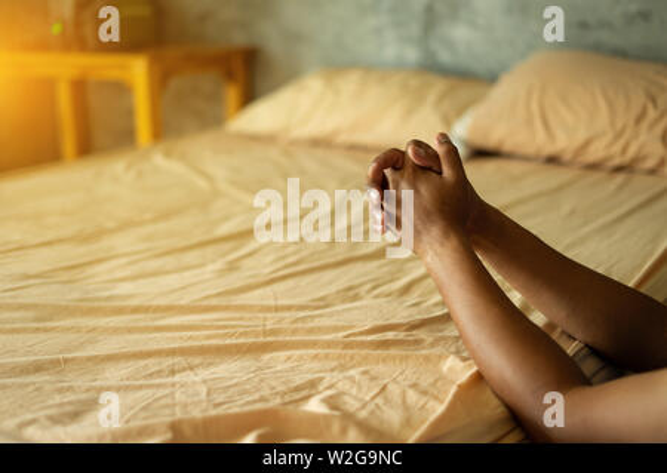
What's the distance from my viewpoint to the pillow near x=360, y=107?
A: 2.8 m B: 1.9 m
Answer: A
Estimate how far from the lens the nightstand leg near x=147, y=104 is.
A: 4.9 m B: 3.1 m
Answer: B
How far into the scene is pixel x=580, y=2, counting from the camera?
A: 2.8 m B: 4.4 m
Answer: A
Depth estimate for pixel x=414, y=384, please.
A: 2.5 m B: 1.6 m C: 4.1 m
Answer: B
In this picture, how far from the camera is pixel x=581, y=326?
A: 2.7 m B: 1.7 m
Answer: B
